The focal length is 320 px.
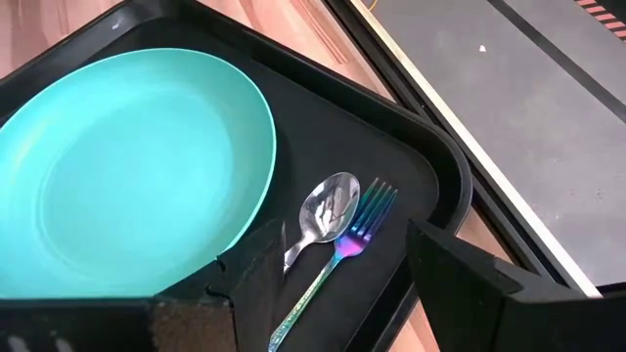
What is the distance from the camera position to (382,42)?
1.159ft

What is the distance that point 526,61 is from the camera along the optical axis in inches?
65.33

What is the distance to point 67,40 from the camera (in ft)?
1.157

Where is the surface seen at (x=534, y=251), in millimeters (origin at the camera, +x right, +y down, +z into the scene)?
(166, 57, 240)

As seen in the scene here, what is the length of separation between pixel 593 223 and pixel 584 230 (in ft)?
0.170

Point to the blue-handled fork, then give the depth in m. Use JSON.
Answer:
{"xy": [363, 220], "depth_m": 0.261}

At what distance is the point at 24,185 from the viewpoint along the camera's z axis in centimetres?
27.5

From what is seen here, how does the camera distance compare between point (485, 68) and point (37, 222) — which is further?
point (485, 68)

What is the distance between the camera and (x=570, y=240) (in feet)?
4.047

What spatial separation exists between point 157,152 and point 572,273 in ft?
1.190

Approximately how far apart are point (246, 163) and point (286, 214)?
60 millimetres

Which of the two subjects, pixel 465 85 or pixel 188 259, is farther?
pixel 465 85

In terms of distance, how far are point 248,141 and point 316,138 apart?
0.064 m

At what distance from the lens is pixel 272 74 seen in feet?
1.147

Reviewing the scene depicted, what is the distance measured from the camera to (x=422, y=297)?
0.092 metres

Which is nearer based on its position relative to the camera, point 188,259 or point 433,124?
point 188,259

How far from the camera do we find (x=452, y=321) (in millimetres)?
76

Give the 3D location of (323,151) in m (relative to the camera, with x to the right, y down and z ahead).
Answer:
(0.006, -0.025, 0.302)
